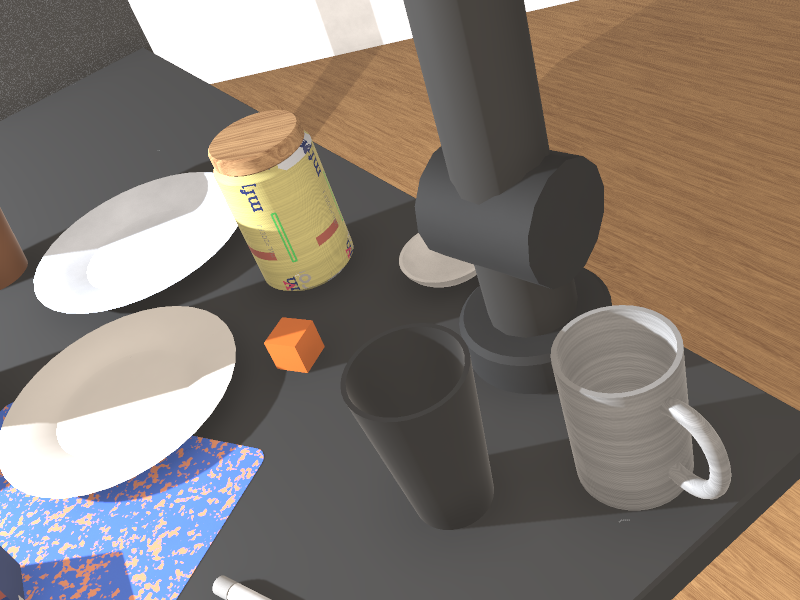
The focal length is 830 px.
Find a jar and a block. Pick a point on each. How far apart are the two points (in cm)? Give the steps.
Jar: at (281, 199), depth ≈ 65.0 cm
Block: at (294, 344), depth ≈ 61.7 cm
Difference in the image plane ≈ 11.3 cm
Depth difference = 65.0 - 61.7 = 3.3 cm
Total distance = √(difference in the image plane² + depth difference²) = √(11.3² + 3.3²) = 11.8 cm
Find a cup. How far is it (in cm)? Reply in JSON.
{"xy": [432, 437], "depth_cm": 42.7}
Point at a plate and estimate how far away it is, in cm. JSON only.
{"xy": [116, 402], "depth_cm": 66.3}
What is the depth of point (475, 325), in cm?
56.7
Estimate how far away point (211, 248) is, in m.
0.779
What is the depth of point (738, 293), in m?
1.742
